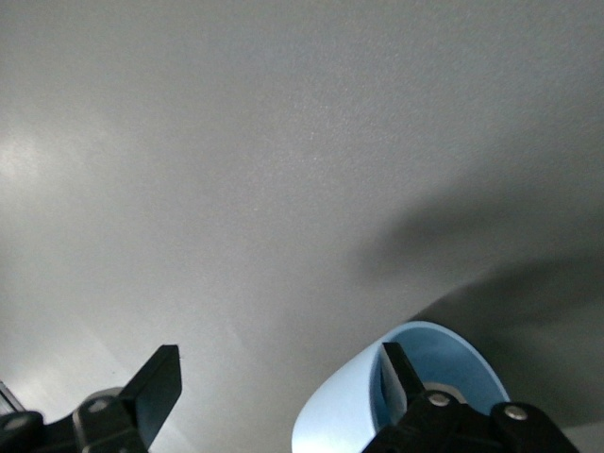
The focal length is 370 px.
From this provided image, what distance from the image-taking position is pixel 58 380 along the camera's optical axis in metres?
0.656

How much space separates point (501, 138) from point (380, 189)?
5.3 centimetres

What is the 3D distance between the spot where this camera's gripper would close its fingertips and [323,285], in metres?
0.061

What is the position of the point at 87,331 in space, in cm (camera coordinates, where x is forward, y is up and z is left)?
(46.2, -12.9, 27.7)

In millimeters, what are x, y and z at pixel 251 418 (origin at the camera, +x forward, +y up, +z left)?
(328, -169, 48)

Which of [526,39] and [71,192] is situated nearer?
[526,39]

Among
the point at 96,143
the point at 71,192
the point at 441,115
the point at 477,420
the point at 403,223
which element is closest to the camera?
the point at 477,420

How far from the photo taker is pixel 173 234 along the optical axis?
0.271 metres

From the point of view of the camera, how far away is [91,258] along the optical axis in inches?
14.30

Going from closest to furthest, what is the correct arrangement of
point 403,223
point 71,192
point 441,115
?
point 441,115 < point 403,223 < point 71,192

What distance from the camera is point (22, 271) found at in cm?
49.9

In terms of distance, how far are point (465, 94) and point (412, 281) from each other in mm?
88

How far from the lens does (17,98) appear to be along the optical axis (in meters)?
0.308

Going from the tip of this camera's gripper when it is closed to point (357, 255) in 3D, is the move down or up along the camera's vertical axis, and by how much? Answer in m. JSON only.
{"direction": "up", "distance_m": 0.049}

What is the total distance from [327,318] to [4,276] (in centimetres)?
58.0

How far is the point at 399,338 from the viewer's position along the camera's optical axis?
0.549 feet

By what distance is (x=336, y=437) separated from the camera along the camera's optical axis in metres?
0.152

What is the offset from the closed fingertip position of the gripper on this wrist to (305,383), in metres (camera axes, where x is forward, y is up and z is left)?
(0.097, -0.048, -0.011)

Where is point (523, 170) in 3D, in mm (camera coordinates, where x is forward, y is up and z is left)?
(134, 22, -81)

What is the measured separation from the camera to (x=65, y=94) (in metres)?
0.269

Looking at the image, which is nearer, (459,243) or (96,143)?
(459,243)

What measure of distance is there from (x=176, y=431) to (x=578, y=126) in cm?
49.2

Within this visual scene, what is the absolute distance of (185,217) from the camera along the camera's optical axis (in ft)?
0.836

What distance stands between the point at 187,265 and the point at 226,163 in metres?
0.103

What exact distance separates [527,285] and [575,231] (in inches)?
1.14

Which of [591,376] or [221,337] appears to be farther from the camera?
[221,337]

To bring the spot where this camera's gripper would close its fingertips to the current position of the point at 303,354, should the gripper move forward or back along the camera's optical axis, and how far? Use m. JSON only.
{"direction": "forward", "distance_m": 0.085}
